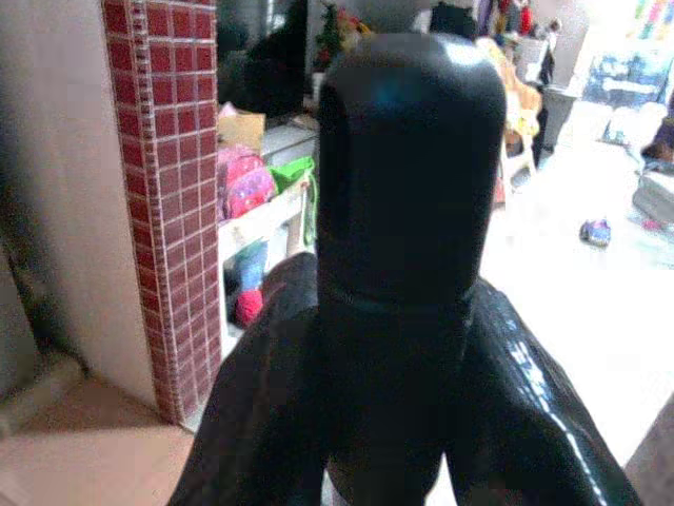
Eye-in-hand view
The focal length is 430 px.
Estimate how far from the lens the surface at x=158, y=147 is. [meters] 0.708 meters
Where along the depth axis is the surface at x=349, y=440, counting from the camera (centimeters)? 7.0 centimeters
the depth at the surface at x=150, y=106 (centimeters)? 67.2 centimeters
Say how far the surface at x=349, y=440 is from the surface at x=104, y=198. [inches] 34.3 inches
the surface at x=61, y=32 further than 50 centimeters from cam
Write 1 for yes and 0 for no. 1
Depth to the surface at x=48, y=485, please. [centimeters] 86.8 centimeters
